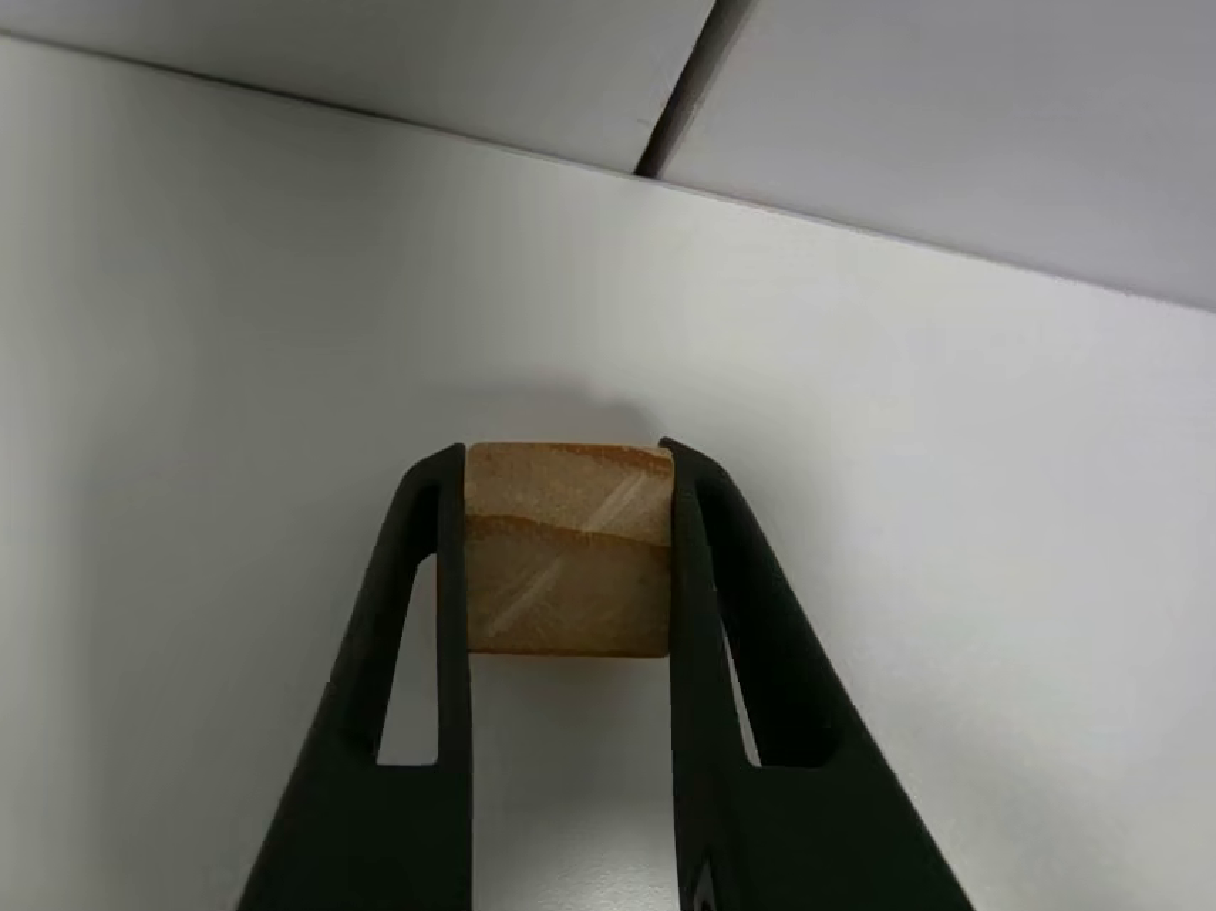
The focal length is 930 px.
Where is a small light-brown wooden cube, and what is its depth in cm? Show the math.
Location: (568, 553)
Opposite edges: (566, 655), (570, 445)
Span in the image = sqrt((570 - 566)**2 + (655 - 445)**2) = 210 px
Actual span ~ 2.8 cm
Depth = focal length * actual span / span in the image = 930 * 2.8 / 210 = 12.4 cm
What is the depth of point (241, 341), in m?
0.15
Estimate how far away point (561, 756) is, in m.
0.15
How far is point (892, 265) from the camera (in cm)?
16.3
